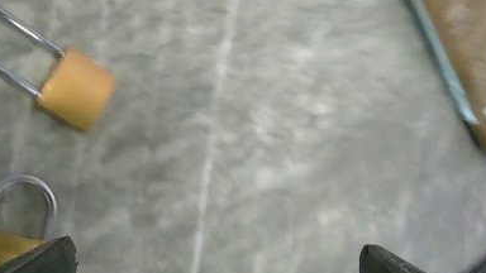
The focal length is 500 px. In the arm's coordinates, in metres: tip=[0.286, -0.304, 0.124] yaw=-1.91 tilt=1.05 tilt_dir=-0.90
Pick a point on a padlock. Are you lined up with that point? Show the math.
Padlock: at (75, 92)
Where the gripper would land if lowered straight down: (62, 219)
Offset right in the image ≈ -0.001 m
Offset up in the image ≈ 0.057 m
Image right, in the arm's axes = (cos(yaw), sin(yaw)) = (cos(-1.91), sin(-1.91)) = (-0.333, -0.943)
Image up, in the arm's axes = (-sin(yaw), cos(yaw)) = (0.943, -0.333)
Move = offset right × image right + offset up × image up = -0.001 × (-0.333, -0.943) + 0.057 × (0.943, -0.333) = (0.054, -0.018) m
Target = tip + move = (0.286, -0.304) + (0.054, -0.018) = (0.340, -0.322) m
Distance to move = √(0.054² + (-0.018)²) = 0.057 m
Lined up (within 0.02 m)? 0.057 ≥ 0.02, so no
